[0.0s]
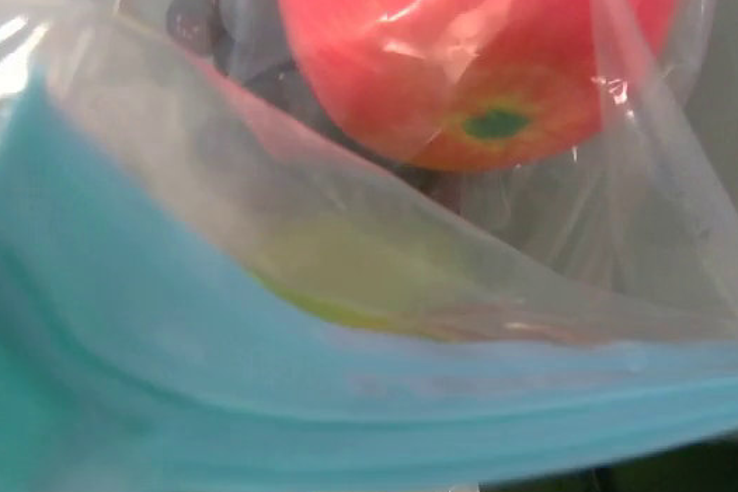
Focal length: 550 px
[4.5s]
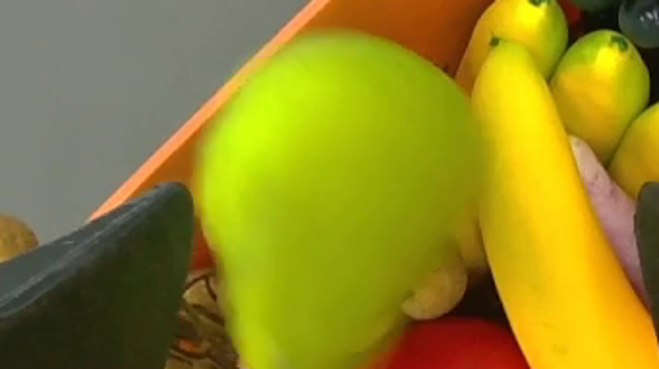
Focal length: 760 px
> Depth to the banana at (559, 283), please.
Close to 20.0 cm.
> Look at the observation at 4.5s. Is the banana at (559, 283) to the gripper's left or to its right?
Right for the banana at (559, 283).
